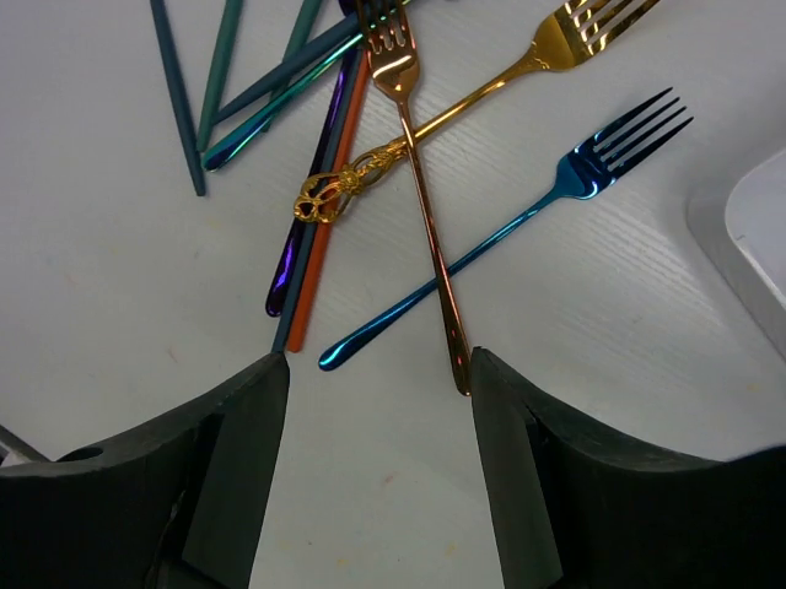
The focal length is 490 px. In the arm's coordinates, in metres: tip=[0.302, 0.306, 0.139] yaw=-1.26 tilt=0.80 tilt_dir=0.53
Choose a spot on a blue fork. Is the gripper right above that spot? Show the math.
Blue fork: pixel (623, 144)
Going straight down, the gripper lands at: (433, 312)
Gap right in the picture ≈ 0.090 m
Gap up in the picture ≈ 0.082 m
Picture right, in the arm's axes = (cos(yaw), sin(yaw)) = (cos(-1.26), sin(-1.26)) = (0.306, -0.952)
Picture up, in the arm's axes = (-sin(yaw), cos(yaw)) = (0.952, 0.306)
Move = gap right × picture right + gap up × picture up = 0.090 × (0.306, -0.952) + 0.082 × (0.952, 0.306) = (0.106, -0.061) m
Goal = tip + move = (0.302, 0.306) + (0.106, -0.061) = (0.408, 0.245) m
Length of the move = √(0.106² + (-0.061)²) = 0.122 m
Lined up (within 0.02 m)? 0.122 ≥ 0.02, so no
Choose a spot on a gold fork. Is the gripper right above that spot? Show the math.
Gold fork: pixel (580, 31)
Going straight down, the gripper lands at: (433, 312)
Gap right in the picture ≈ 0.070 m
Gap up in the picture ≈ 0.132 m
Picture right, in the arm's axes = (cos(yaw), sin(yaw)) = (cos(-1.26), sin(-1.26)) = (0.306, -0.952)
Picture up, in the arm's axes = (-sin(yaw), cos(yaw)) = (0.952, 0.306)
Move = gap right × picture right + gap up × picture up = 0.070 × (0.306, -0.952) + 0.132 × (0.952, 0.306) = (0.147, -0.026) m
Goal = tip + move = (0.302, 0.306) + (0.147, -0.026) = (0.449, 0.280) m
Length of the move = √(0.147² + (-0.026)²) = 0.149 m
Lined up (within 0.02 m)? 0.149 ≥ 0.02, so no
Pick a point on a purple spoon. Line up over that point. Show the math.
Purple spoon: pixel (283, 279)
Going straight down, the gripper lands at: (433, 312)
Gap right in the picture ≈ -0.082 m
Gap up in the picture ≈ 0.018 m
Picture right, in the arm's axes = (cos(yaw), sin(yaw)) = (cos(-1.26), sin(-1.26)) = (0.306, -0.952)
Picture up, in the arm's axes = (-sin(yaw), cos(yaw)) = (0.952, 0.306)
Move = gap right × picture right + gap up × picture up = -0.082 × (0.306, -0.952) + 0.018 × (0.952, 0.306) = (-0.008, 0.084) m
Goal = tip + move = (0.302, 0.306) + (-0.008, 0.084) = (0.294, 0.390) m
Length of the move = √((-0.008)² + 0.084²) = 0.084 m
Lined up before the move (within 0.02 m)? 0.084 ≥ 0.02, so no
